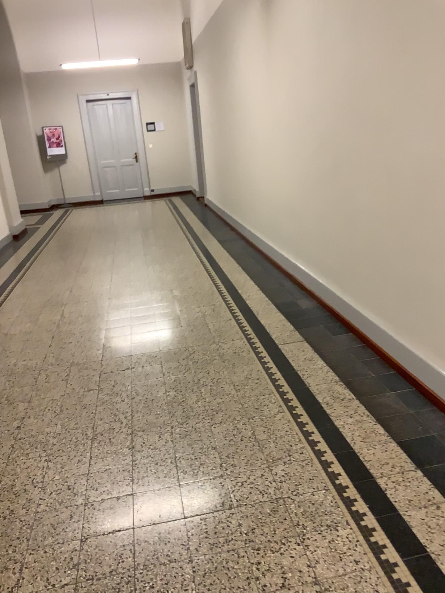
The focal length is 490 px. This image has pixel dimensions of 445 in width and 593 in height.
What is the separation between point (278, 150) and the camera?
475 centimetres

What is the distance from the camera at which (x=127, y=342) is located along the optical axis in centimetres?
364

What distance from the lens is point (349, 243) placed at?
344 cm

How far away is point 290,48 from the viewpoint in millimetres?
4156

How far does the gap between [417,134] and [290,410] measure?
154 cm

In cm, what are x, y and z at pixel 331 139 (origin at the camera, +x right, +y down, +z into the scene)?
(78, -107, 349)

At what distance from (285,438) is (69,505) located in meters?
1.01

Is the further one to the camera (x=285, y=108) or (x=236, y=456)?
(x=285, y=108)

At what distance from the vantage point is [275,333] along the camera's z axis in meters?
3.58

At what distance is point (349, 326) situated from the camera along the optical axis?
3559 millimetres

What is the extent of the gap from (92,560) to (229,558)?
19.5 inches

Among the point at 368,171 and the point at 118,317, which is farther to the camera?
the point at 118,317

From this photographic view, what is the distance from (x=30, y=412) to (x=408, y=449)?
202 cm

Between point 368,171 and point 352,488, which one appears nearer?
point 352,488

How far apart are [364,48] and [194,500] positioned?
2.59 meters

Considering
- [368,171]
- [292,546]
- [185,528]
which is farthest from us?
[368,171]

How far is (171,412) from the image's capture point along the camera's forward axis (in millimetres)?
2697

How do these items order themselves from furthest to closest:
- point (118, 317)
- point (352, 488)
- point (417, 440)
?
point (118, 317)
point (417, 440)
point (352, 488)

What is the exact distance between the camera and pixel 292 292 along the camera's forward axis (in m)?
4.41

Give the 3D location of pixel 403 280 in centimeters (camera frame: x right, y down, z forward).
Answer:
(103, -5, 279)

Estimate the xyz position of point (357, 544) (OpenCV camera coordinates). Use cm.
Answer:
(48, 90, 175)

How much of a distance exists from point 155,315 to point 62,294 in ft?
4.21

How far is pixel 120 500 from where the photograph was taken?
6.78 feet
